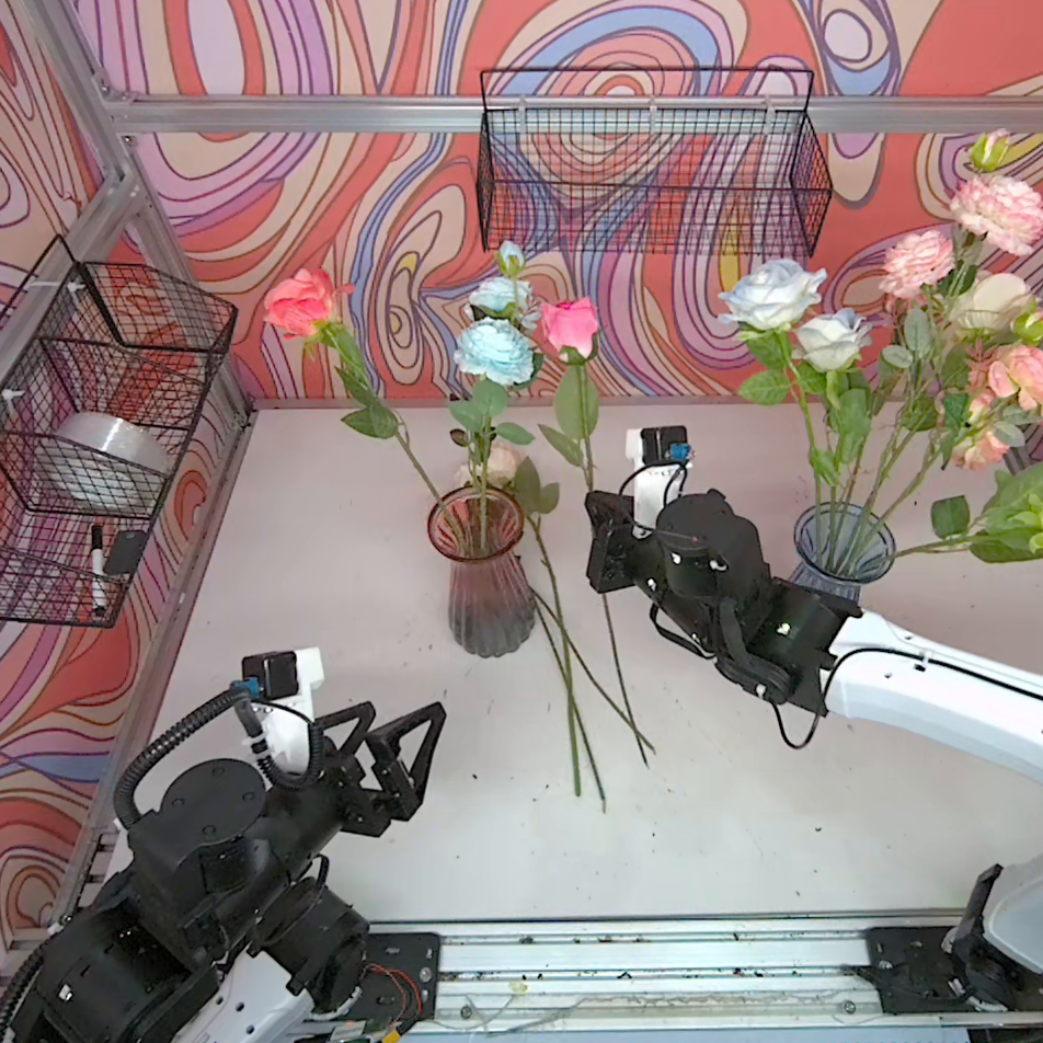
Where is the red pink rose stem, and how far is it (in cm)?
(300, 304), 73.5 cm
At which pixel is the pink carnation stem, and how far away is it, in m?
(935, 267), 0.699 m
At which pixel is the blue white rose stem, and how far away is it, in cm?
(827, 346), 74.4 cm
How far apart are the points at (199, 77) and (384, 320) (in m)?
0.371
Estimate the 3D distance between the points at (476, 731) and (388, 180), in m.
0.677
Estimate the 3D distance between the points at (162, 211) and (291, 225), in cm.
15.2
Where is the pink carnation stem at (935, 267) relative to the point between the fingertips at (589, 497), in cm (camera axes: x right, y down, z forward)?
30.0, -20.2, -6.8
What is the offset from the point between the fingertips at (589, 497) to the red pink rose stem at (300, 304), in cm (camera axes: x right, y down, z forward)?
-26.5, -17.8, -3.2
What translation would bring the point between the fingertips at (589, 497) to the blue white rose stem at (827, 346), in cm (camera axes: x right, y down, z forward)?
22.0, -14.1, -2.3
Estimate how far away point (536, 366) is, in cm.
79.4
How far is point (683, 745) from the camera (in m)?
0.896
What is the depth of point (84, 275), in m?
0.837
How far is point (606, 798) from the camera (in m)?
0.862
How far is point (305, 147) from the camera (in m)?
0.971
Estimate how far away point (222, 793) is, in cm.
47.3
